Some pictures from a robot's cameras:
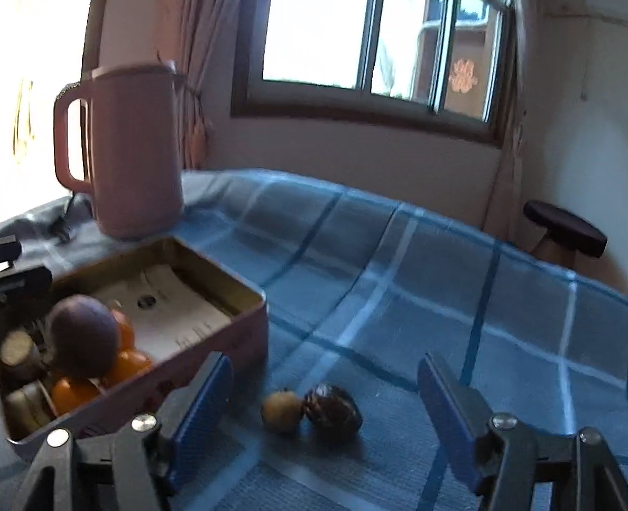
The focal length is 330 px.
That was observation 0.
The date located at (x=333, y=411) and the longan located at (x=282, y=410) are 3.0 cm apart.
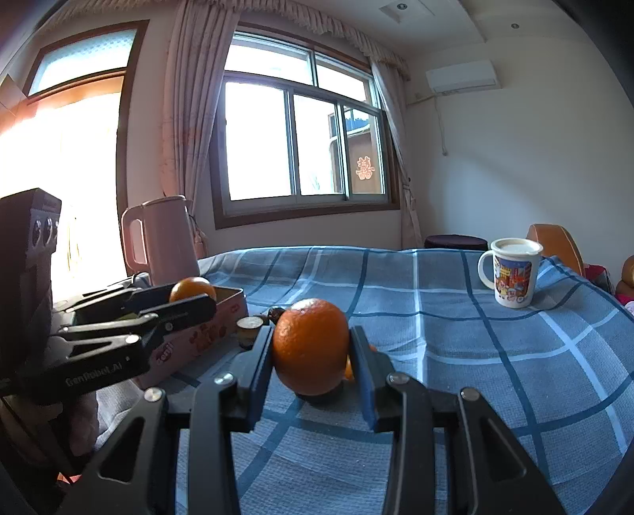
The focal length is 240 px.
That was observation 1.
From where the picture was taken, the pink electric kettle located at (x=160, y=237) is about 49.8 cm away.
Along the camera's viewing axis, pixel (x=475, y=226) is 204.0 cm out.
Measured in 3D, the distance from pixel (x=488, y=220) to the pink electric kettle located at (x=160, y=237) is 260.7 cm.
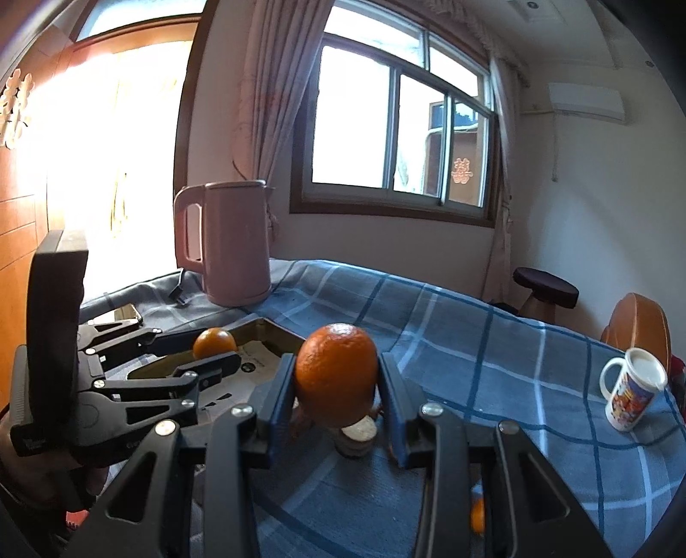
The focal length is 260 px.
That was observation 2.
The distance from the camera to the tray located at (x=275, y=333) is 33.7 cm.
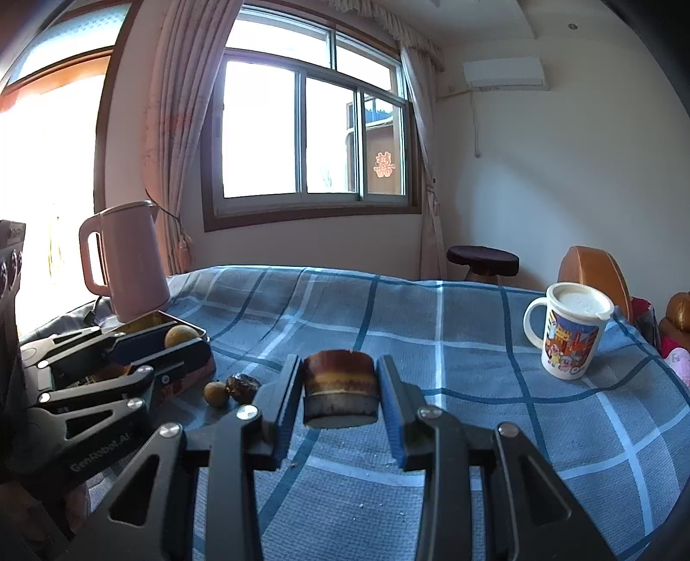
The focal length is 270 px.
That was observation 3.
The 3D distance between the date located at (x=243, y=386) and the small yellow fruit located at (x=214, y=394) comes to 3.2 cm.
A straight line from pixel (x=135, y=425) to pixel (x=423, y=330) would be 34.5 cm long.
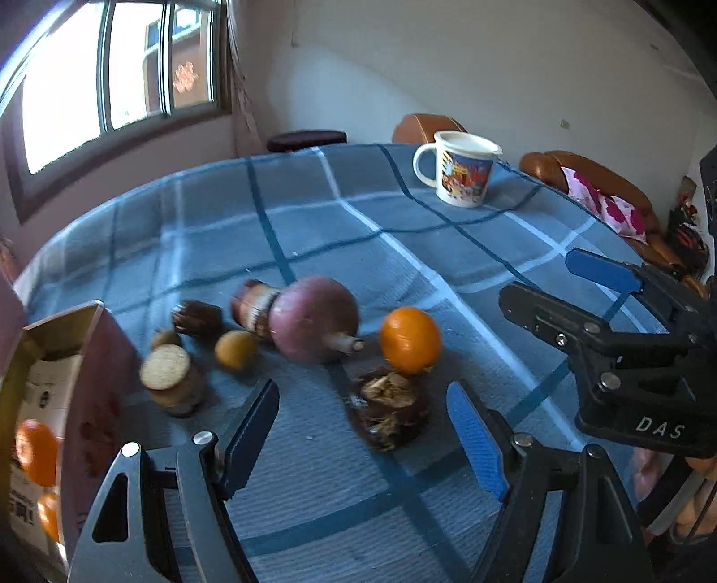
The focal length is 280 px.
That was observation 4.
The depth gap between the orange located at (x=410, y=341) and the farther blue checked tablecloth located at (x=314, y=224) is 14.3 cm.
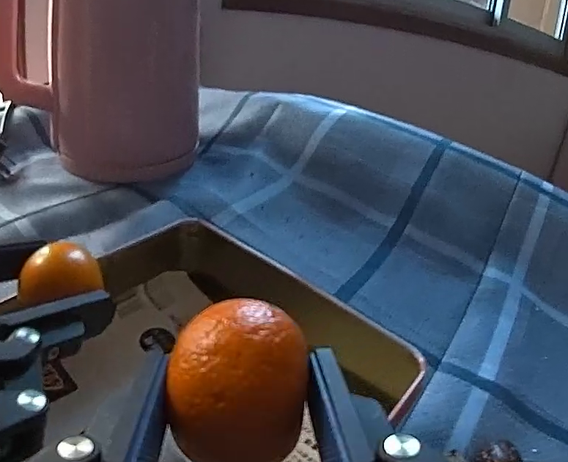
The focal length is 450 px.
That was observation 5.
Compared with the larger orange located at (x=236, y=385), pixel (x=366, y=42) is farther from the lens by 118.2 cm.
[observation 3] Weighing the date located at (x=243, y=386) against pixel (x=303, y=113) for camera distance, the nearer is the date located at (x=243, y=386).
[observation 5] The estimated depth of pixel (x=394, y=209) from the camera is 35.5 cm.
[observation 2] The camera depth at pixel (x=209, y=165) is 94.9 cm.
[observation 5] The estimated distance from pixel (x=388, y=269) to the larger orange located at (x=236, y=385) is 23.4 cm.
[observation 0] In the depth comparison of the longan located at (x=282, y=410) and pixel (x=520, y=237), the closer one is the longan located at (x=282, y=410).
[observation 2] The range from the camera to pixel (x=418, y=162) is 158.4 cm.
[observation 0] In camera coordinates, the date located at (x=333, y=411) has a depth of 16.7 cm.
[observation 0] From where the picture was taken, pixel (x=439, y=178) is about 179.6 cm away.
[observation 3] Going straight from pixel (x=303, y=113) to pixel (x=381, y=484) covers 176.5 cm.
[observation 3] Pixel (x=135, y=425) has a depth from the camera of 7.1 cm.
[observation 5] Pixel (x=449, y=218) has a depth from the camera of 34.4 cm.
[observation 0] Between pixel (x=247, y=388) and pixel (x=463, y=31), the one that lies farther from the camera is pixel (x=463, y=31).
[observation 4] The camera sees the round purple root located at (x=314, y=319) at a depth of 13.9 cm.
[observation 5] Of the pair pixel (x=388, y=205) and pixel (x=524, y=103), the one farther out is pixel (x=524, y=103).
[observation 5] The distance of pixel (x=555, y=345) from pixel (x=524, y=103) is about 188.6 cm.
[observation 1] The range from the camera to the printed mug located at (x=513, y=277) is 27.4 cm.
